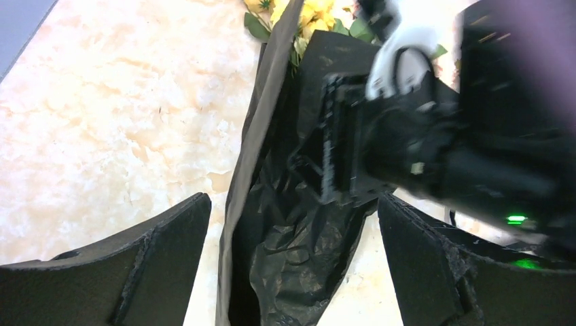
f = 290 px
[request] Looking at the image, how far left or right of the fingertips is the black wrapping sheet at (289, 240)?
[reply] Something like 5 mm left.
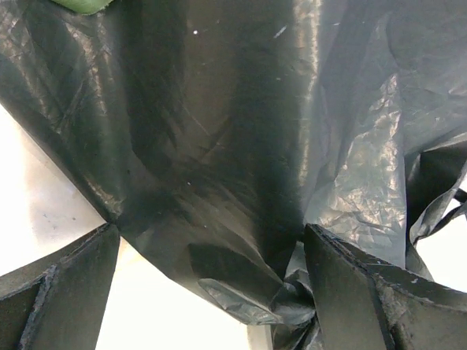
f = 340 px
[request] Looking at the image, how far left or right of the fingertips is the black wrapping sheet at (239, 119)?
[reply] Something like 10 mm right.
